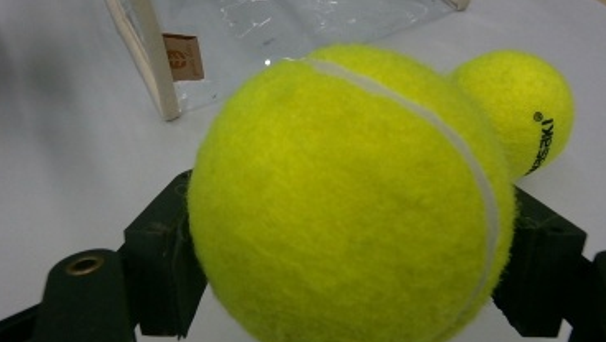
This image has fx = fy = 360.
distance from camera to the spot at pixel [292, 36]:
26.9 centimetres
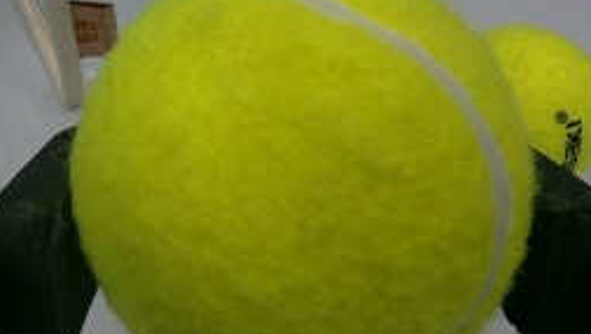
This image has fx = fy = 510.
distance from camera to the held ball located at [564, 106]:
17.6 centimetres
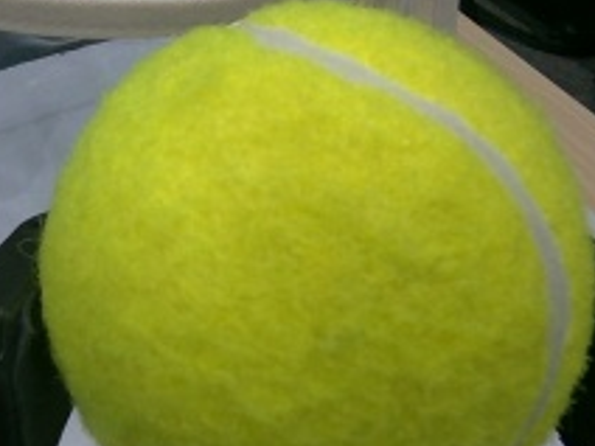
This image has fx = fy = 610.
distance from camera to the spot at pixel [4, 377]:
6.6 centimetres
